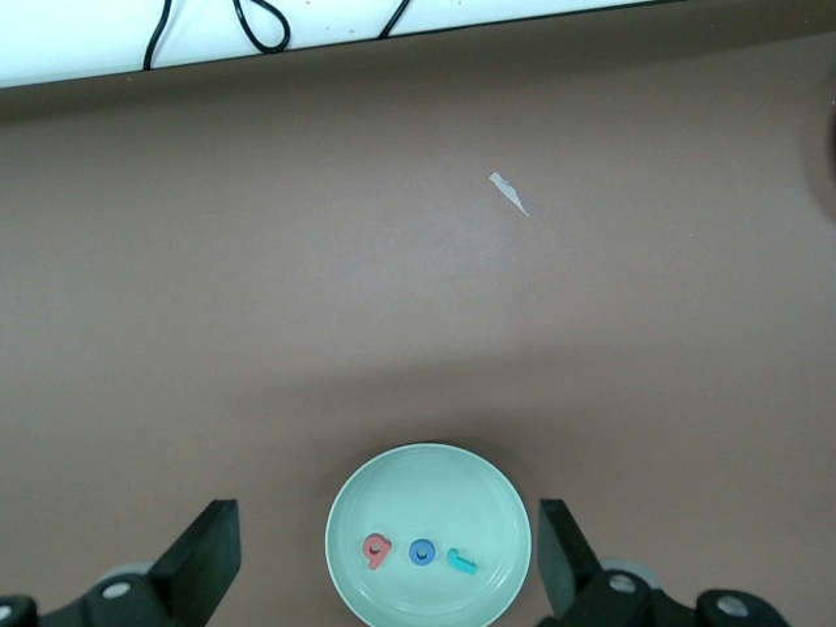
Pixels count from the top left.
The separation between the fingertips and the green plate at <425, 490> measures 0.357 m.
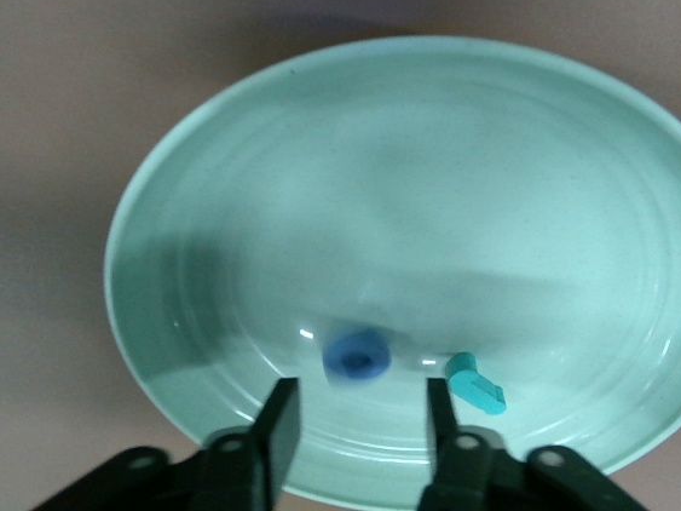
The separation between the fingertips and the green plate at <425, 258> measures 0.056 m.
